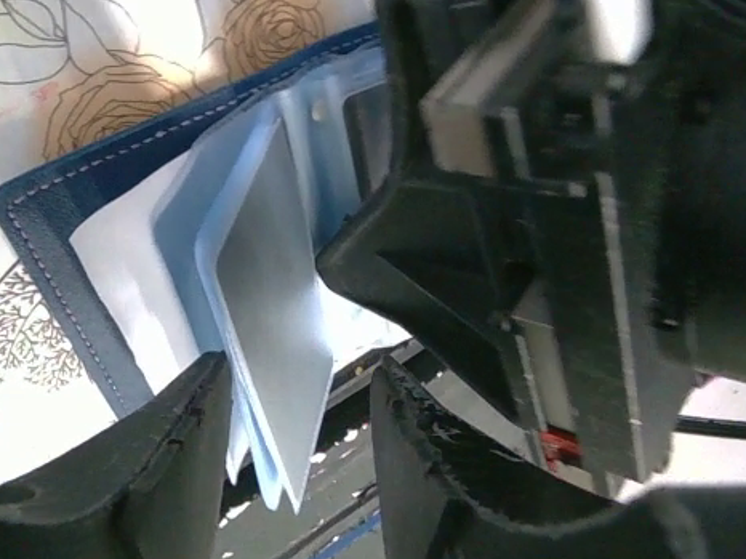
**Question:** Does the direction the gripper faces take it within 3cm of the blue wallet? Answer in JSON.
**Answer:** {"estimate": false}

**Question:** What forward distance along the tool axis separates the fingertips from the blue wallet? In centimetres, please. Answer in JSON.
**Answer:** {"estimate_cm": 2.7}

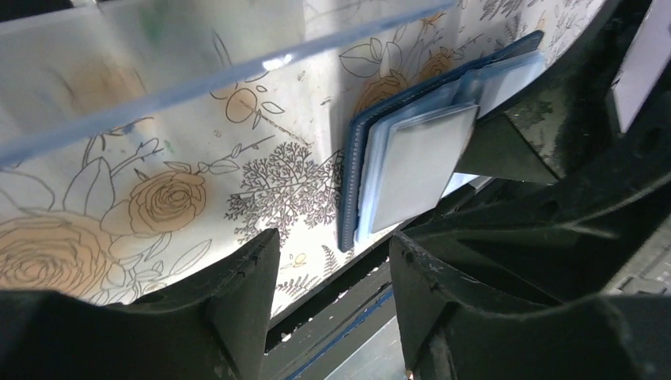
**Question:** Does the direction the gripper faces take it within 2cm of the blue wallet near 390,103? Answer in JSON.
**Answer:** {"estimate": false}

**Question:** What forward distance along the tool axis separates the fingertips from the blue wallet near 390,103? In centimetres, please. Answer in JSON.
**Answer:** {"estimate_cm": 5.5}

